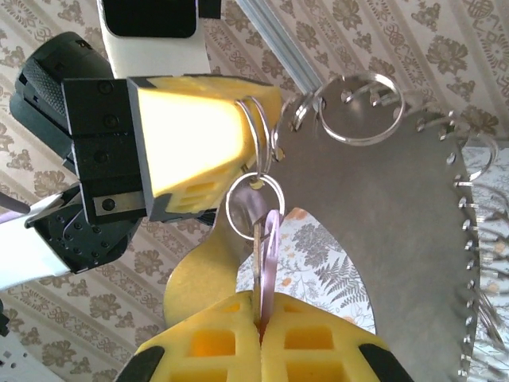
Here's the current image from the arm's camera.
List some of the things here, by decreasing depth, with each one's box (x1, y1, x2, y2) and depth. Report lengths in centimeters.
silver metal ring: [469, 133, 499, 181]; 52.9 cm
silver metal ring: [270, 96, 299, 157]; 8.8 cm
silver metal ring: [246, 96, 272, 173]; 8.7 cm
silver metal ring: [235, 99, 262, 180]; 8.2 cm

